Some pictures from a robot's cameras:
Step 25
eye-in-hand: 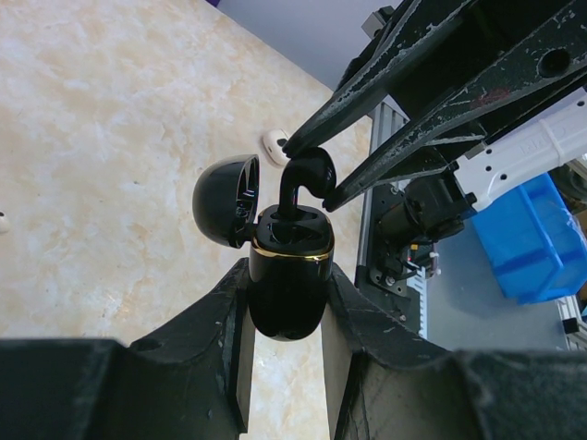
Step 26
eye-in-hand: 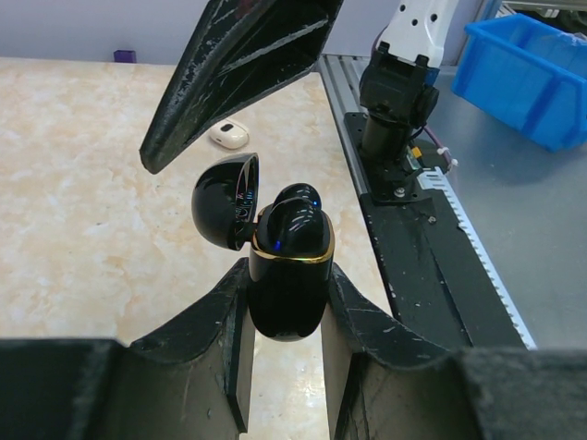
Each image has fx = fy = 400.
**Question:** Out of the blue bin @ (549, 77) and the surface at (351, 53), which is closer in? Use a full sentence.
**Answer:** Of the surface at (351, 53) and the blue bin @ (549, 77), the one nearer the lens is the blue bin @ (549, 77).

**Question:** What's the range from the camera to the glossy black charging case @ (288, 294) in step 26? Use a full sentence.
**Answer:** From the lens, the glossy black charging case @ (288, 294) in step 26 is about 0.100 m away.

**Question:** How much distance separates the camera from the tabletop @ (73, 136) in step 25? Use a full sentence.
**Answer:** From the lens, the tabletop @ (73, 136) in step 25 is about 0.411 m away.

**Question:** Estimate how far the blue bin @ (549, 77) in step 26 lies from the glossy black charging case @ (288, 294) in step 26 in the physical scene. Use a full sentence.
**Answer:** Between the glossy black charging case @ (288, 294) in step 26 and the blue bin @ (549, 77) in step 26, the distance is 0.642 m.

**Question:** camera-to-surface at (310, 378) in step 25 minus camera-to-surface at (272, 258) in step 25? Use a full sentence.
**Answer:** The surface at (310, 378) in step 25 is farther from the camera than the surface at (272, 258) in step 25 by 0.331 m.

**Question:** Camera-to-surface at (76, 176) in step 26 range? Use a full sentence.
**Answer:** In camera coordinates, the surface at (76, 176) in step 26 has a depth of 0.480 m.

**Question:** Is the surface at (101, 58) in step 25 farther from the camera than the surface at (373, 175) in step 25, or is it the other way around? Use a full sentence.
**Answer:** Between the surface at (101, 58) in step 25 and the surface at (373, 175) in step 25, the greater distance from the camera belongs to the surface at (101, 58) in step 25.

